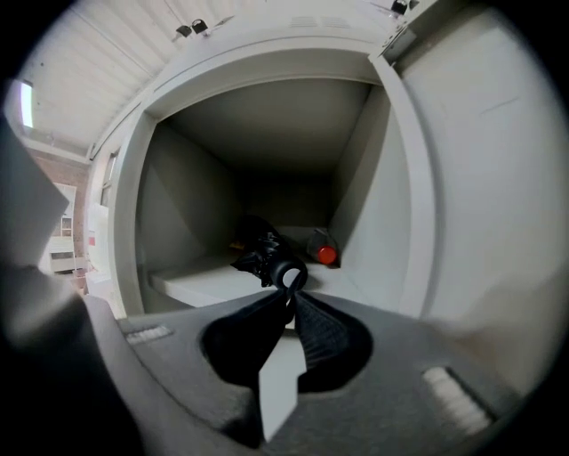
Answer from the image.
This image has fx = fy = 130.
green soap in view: no
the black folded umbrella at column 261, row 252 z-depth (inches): 7.3
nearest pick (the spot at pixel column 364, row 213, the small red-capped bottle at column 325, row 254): spot at pixel column 364, row 213
